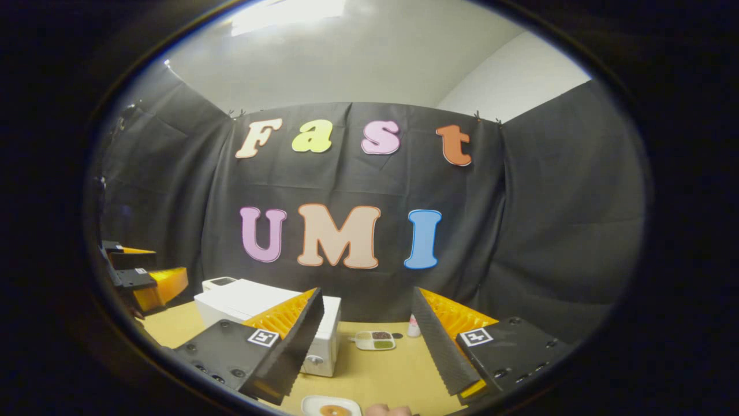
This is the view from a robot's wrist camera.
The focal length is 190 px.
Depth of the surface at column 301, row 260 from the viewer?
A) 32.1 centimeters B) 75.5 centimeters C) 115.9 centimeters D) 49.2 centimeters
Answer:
B)
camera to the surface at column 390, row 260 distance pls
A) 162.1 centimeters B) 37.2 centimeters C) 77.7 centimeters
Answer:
C)
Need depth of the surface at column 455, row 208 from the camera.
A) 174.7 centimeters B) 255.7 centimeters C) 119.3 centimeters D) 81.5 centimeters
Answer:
D)
